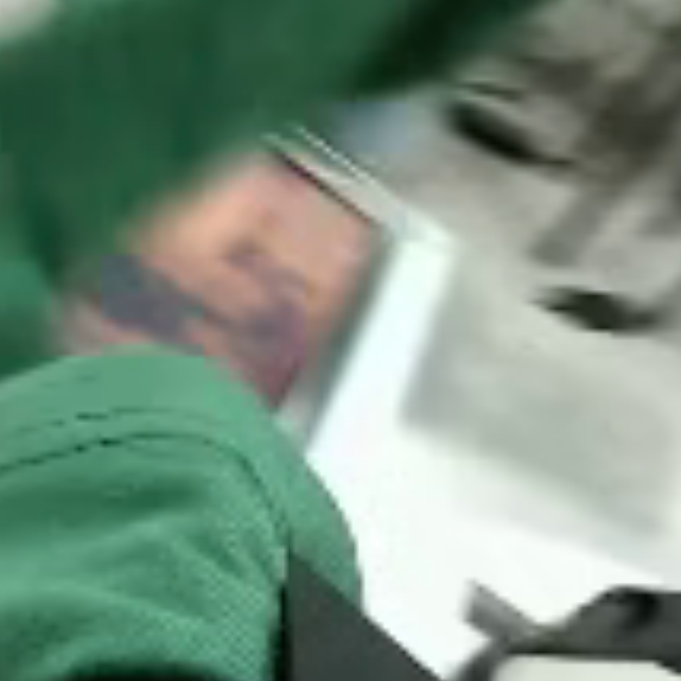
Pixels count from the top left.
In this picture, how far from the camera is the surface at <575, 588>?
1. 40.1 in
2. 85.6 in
1

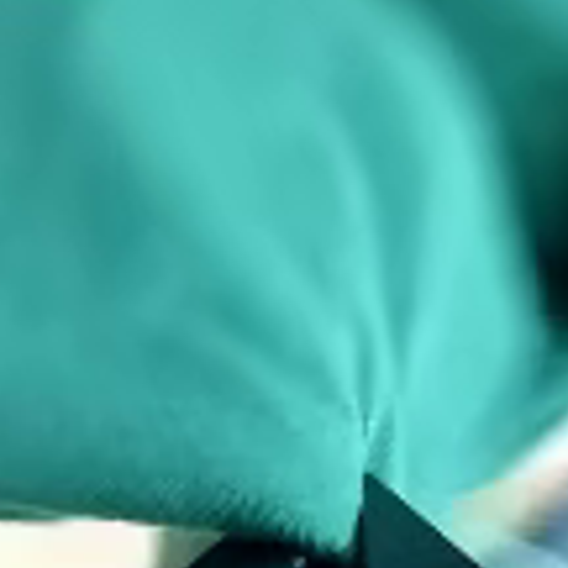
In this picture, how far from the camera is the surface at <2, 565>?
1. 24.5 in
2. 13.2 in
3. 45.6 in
2

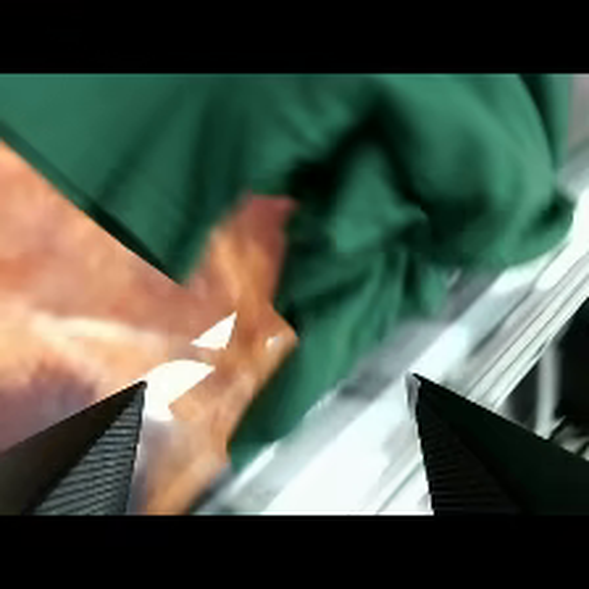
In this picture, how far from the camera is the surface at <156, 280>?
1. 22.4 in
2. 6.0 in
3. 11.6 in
3

